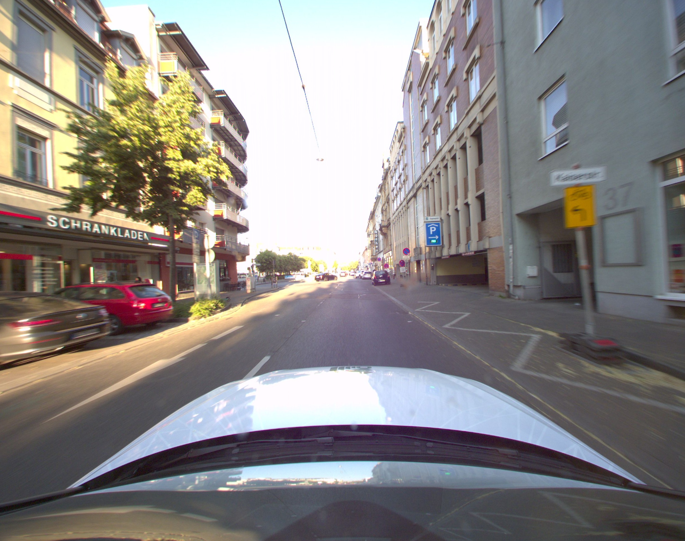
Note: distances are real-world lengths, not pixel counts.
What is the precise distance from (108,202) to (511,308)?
16.2 meters

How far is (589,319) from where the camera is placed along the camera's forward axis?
5.96 m

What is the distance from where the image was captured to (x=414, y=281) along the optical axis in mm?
25475

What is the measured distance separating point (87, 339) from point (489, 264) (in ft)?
45.1

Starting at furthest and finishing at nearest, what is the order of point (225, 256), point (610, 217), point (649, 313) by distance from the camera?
point (225, 256) → point (610, 217) → point (649, 313)

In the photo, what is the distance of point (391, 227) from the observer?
3887 cm

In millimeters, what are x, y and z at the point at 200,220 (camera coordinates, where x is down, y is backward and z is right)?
(-3946, -21359, -12214)

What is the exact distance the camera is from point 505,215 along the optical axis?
10.2m

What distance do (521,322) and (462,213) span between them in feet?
30.7

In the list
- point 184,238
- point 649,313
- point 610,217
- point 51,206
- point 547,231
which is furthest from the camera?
point 184,238

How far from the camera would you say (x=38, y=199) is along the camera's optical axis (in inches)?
413

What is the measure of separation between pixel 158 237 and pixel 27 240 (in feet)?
17.8

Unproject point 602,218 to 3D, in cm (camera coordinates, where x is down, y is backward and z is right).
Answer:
(-122, -626, 624)

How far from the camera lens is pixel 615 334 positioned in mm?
4707

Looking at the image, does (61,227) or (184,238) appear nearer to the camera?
(61,227)

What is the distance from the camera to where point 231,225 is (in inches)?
1051

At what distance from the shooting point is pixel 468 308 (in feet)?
29.3

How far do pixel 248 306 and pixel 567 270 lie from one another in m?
14.0

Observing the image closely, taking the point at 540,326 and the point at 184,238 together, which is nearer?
the point at 540,326

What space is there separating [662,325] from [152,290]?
13.0m

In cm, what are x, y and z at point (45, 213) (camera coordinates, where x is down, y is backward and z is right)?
(-203, -943, -1111)

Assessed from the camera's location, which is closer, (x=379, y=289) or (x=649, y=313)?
(x=649, y=313)

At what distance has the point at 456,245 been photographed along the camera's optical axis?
15246 mm
